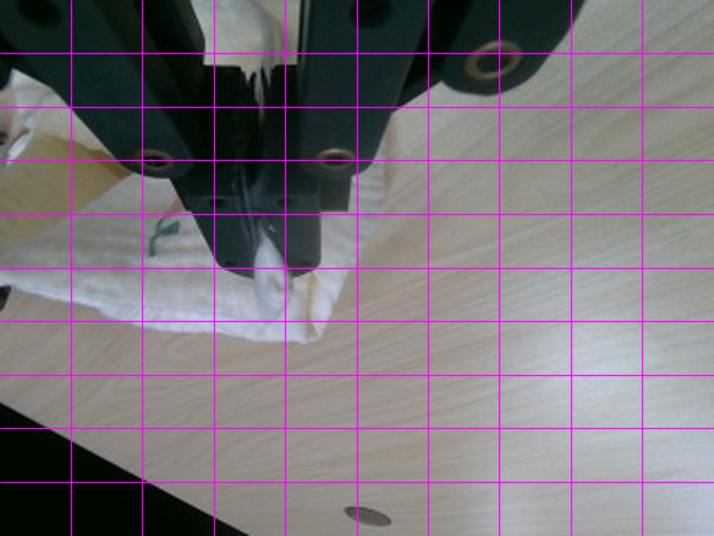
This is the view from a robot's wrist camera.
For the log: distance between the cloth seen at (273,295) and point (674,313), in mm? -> Just about 203 mm.
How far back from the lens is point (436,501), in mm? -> It's 436 mm away.
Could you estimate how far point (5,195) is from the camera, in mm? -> It's roughly 168 mm from the lens.
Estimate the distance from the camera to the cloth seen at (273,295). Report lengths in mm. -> 112 mm or so.
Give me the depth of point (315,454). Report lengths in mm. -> Roughly 420 mm from the viewpoint.
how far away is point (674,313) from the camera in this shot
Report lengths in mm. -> Looks like 232 mm.
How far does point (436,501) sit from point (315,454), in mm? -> The distance is about 116 mm.
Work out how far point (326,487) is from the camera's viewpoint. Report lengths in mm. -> It's about 470 mm away.
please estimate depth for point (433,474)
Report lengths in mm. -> 399 mm or so.
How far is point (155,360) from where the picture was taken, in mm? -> About 360 mm.
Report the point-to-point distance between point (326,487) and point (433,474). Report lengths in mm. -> Straight line: 125 mm.
